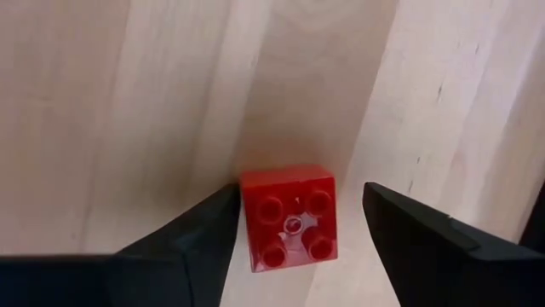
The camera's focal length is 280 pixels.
Depth to the red block at (289, 217), please. (Unit: cm)
=> The distance from the camera to the red block at (289, 217) is 9.5 cm.
The point at (77, 65) or the point at (366, 272): which one is farther away from the camera?
=> When the point at (77, 65) and the point at (366, 272) are compared by camera distance, the farther is the point at (366, 272).
Tell me the distance from the viewpoint to the point at (193, 53). (Unit: cm)
=> From the viewpoint of this photo, the point at (193, 53) is 9.7 cm away.
Work out how far the point at (77, 65) is from the red block at (289, 217). (Unit: cm)
=> In the real scene, the point at (77, 65) and the red block at (289, 217) are separated by 8.8 cm, point to point.
